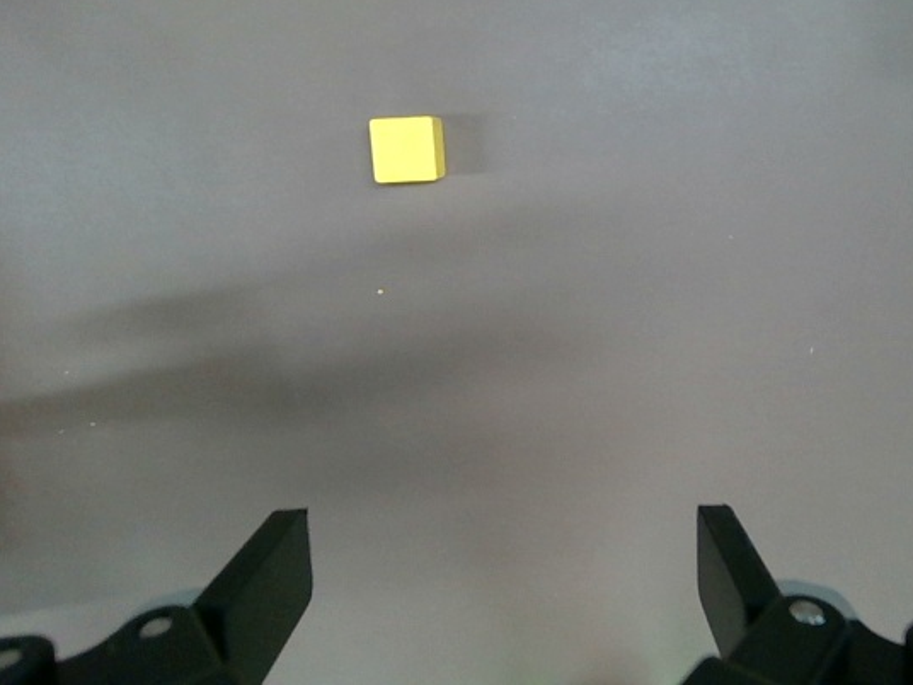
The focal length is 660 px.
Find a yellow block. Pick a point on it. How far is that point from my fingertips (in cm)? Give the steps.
Where the fingertips would meet: at (504, 518), depth ≈ 16.4 cm
Yellow block: at (409, 143), depth ≈ 50.9 cm
Ahead = object depth − fingertip depth = 50.9 − 16.4 = 34.5 cm
Right of the fingertips ≈ -9.6 cm
Down from the fingertips ≈ -16.4 cm
Total distance = √(ahead² + right² + down²) = √(34.5² + (-9.6)² + (-16.4)²) = 39.4 cm
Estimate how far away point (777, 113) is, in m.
0.55
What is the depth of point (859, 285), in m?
0.57
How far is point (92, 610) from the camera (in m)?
0.68
